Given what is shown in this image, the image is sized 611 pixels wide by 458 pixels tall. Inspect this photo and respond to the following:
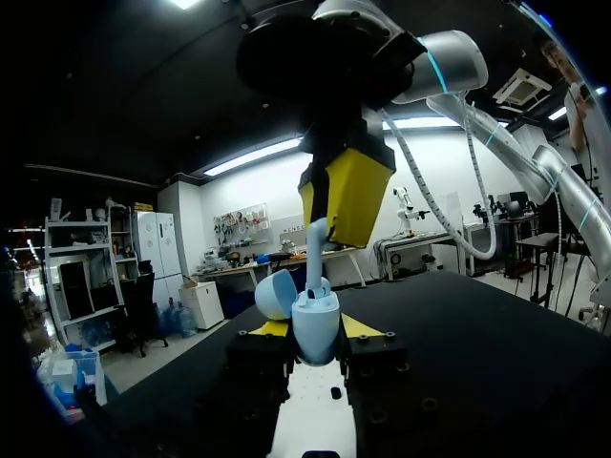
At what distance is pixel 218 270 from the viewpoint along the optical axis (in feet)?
9.420

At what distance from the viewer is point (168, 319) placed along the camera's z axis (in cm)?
202.2

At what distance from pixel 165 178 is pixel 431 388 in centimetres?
457.0

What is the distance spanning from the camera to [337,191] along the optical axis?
0.269 feet

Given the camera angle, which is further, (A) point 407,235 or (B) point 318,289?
(A) point 407,235

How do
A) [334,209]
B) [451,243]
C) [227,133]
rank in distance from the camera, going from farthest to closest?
[227,133] → [451,243] → [334,209]

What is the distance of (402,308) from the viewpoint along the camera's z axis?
1.322ft

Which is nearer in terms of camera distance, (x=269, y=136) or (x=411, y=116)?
(x=411, y=116)

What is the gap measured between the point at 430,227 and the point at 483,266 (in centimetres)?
119.7

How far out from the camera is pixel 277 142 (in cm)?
275.0

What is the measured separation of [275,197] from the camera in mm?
3310

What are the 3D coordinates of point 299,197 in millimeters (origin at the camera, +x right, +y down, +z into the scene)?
(-334, -706, 3238)

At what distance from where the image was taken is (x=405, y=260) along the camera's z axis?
2.871 meters

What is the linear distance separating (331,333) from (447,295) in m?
0.434

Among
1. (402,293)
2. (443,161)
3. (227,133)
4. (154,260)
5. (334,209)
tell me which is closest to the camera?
(334,209)

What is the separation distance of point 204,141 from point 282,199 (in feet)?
6.673

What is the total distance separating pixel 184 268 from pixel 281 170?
2.442 meters

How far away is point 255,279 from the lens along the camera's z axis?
2.709m

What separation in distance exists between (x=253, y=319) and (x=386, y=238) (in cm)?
270.3

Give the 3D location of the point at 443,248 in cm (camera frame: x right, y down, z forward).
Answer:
(200.0, 13.6, 282.2)

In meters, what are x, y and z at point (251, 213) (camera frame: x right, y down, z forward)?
(-1.181, -0.468, 3.341)

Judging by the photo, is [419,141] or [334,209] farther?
[419,141]

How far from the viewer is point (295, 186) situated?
10.689 feet
